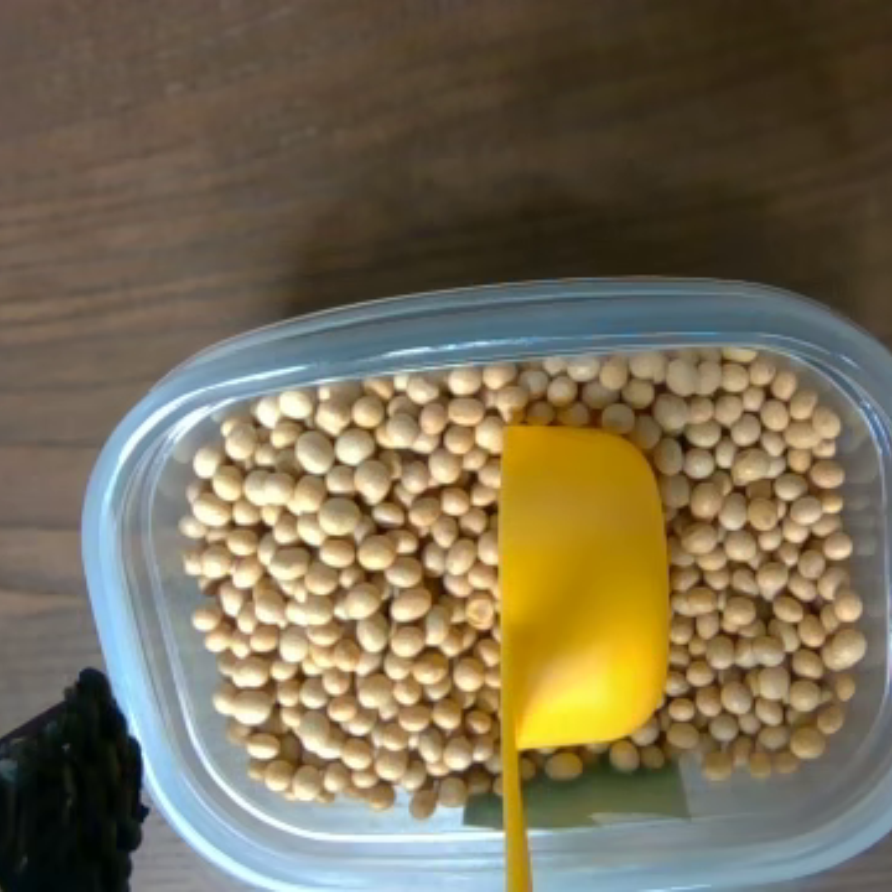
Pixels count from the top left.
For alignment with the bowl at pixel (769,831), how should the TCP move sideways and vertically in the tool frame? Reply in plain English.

The end effector points straight at the bowl after shifting 0.053 metres right and 0.068 metres down.

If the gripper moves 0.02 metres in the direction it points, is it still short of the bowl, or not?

yep

